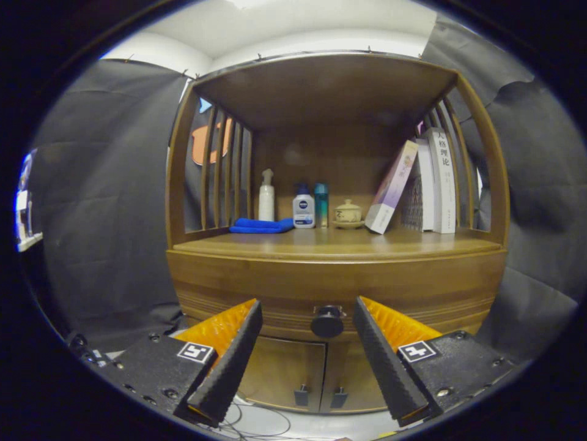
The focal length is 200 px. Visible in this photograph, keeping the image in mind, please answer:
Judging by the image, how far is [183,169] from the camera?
31.1 centimetres

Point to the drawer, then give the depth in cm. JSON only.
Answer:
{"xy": [335, 293], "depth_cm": 21.6}

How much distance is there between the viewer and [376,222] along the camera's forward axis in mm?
373

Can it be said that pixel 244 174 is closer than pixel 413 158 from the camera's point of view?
No

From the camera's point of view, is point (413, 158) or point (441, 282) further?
point (413, 158)

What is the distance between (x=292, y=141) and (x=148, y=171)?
84.4cm

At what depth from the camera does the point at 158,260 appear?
2.950ft

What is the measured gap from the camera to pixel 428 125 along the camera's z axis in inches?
14.84

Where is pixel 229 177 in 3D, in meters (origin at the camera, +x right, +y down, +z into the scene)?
(-0.165, -0.126, 0.476)

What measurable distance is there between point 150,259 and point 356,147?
3.789ft

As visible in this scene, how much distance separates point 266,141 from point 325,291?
566 mm

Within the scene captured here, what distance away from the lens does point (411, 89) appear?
0.282m

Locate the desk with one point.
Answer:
(335, 245)

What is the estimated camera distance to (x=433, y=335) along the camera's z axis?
0.220 ft

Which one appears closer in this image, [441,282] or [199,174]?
[441,282]

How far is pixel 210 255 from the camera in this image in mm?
264

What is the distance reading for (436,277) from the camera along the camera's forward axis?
0.603 ft

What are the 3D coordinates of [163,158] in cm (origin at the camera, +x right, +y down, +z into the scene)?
(-77.0, -41.4, 90.4)

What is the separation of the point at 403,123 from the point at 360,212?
0.371 meters
